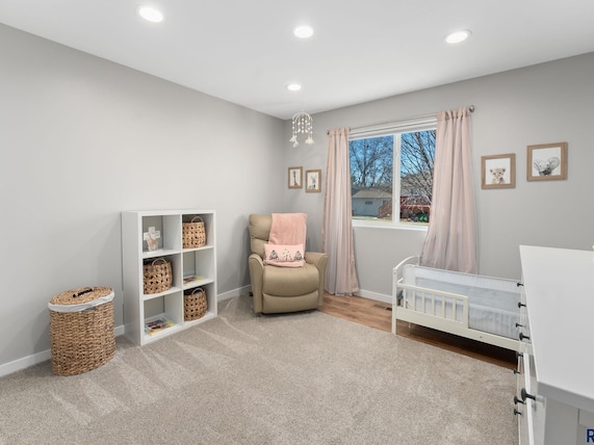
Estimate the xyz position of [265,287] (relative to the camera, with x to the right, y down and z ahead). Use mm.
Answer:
(-330, 688, 3054)

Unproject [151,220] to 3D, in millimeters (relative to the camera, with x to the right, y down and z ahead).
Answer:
(-1458, -16, 2896)

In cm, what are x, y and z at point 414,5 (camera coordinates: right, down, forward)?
(74, -136, 180)

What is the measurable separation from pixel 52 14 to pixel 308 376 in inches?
119

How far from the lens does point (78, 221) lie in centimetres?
243

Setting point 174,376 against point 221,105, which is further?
point 221,105

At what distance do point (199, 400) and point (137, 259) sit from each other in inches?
51.4

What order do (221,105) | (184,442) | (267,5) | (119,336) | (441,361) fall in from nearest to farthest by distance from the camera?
(184,442) → (267,5) → (441,361) → (119,336) → (221,105)

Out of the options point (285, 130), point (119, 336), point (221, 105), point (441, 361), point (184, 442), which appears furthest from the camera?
point (285, 130)

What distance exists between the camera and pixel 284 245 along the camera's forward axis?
3.61 meters

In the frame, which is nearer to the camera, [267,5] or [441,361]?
[267,5]

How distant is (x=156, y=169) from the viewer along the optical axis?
9.64ft

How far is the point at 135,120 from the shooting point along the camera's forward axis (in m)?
2.76

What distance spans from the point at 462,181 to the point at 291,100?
2143 mm

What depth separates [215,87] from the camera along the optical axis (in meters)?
3.15

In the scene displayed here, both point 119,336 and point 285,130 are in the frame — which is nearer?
point 119,336

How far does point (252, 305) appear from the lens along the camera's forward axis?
3.49 meters

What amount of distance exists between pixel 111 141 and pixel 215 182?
1161mm

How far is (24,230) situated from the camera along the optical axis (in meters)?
2.17

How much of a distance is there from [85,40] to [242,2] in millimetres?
1372

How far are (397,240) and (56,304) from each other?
3275 mm

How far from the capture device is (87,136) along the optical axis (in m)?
2.46

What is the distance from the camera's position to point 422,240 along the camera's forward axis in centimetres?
328
